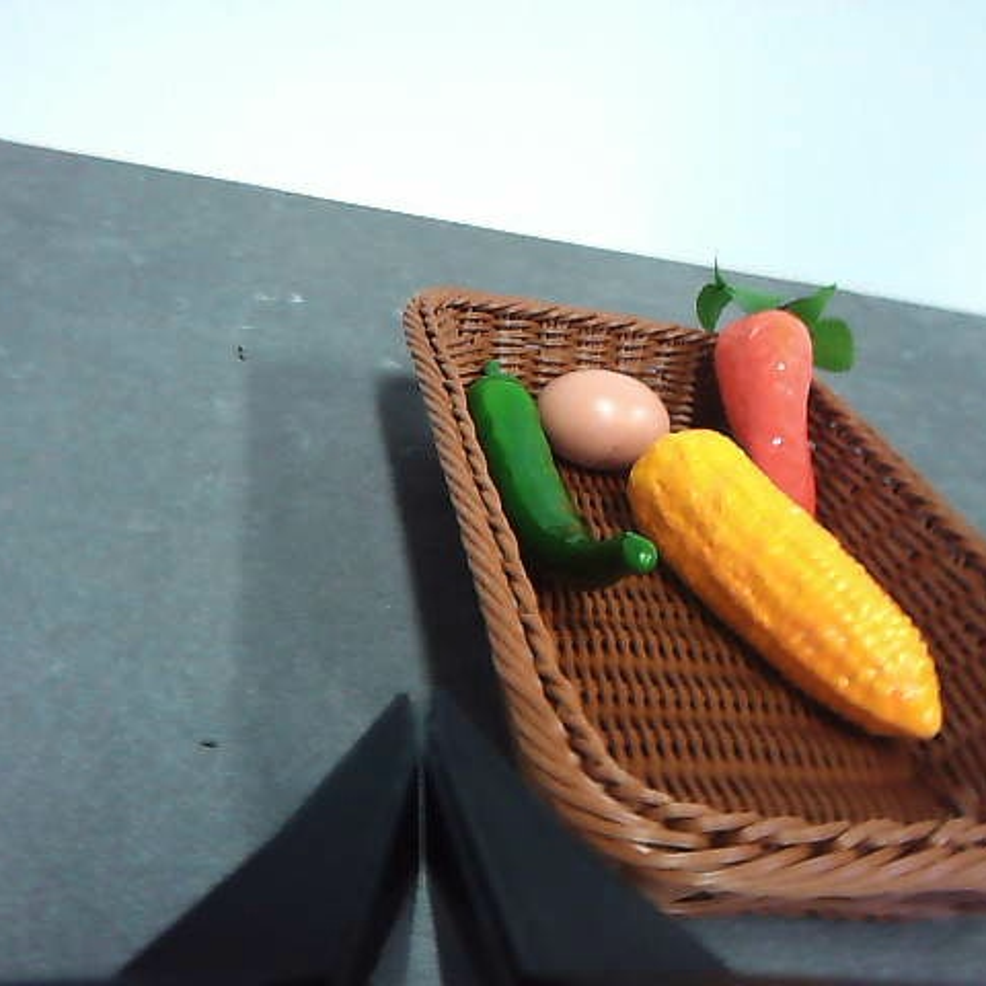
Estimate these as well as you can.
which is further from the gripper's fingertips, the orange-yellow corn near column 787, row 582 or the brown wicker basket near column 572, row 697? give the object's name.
The orange-yellow corn.

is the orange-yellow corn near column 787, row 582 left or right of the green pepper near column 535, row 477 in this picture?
Right.

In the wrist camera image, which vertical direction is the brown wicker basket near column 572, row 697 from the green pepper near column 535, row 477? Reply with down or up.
Down.

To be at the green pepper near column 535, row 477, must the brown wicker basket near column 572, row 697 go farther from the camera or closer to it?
Farther.

